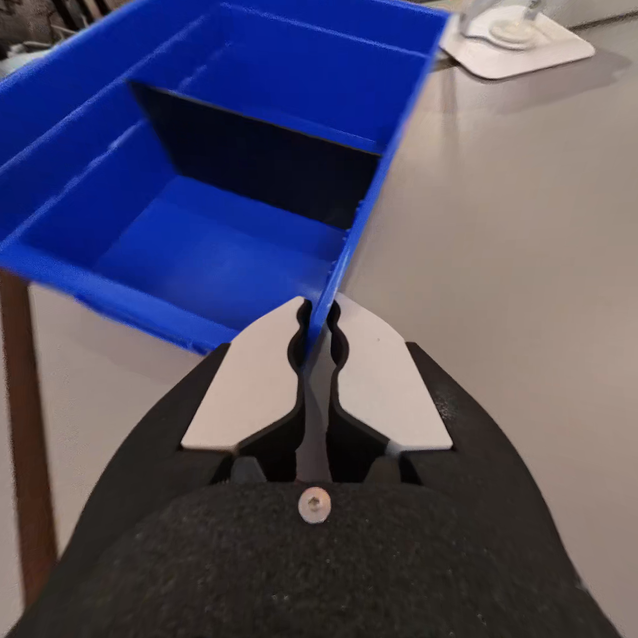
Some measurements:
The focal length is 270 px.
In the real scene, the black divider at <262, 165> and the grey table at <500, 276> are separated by 22.1 centimetres, point to point.
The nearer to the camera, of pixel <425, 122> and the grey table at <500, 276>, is the grey table at <500, 276>.
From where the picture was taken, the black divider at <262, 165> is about 21.3 centimetres away.
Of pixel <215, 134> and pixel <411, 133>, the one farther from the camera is pixel <411, 133>.
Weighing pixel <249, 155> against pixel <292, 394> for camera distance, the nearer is pixel <292, 394>.
